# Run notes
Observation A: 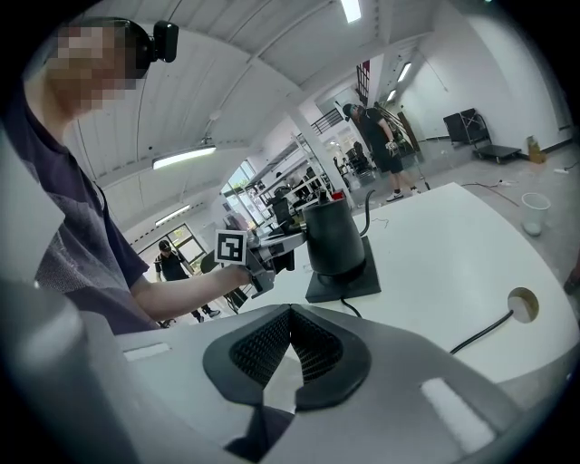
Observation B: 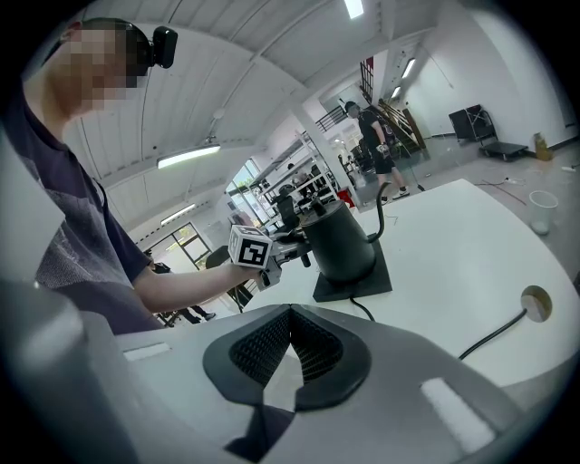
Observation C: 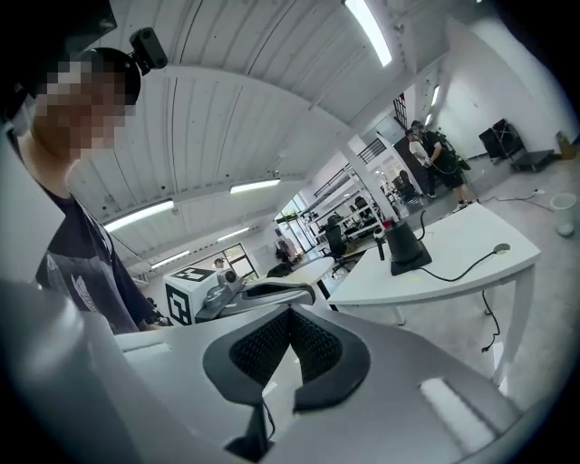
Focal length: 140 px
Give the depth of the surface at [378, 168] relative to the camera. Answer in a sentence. The camera is 622 cm from the surface at [378, 168].
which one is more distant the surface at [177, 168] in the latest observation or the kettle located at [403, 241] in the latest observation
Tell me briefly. The surface at [177, 168] in the latest observation, I'd say.
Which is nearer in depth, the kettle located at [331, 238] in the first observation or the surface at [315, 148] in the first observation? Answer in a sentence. That's the kettle located at [331, 238] in the first observation.
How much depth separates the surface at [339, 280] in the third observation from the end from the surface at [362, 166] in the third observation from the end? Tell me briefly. Roughly 391 cm.
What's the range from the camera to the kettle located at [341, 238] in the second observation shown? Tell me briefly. Approximately 24 cm.
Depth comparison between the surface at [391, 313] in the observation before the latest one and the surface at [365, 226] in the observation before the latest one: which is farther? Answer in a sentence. I'd go with the surface at [365, 226] in the observation before the latest one.
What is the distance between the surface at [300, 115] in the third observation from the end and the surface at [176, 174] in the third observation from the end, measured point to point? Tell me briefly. approx 299 cm
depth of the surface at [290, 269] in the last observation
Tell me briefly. 209 cm.
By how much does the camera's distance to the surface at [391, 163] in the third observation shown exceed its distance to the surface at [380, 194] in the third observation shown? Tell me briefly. Close to 291 cm.
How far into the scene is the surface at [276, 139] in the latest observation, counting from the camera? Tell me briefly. Somewhere near 216 cm.
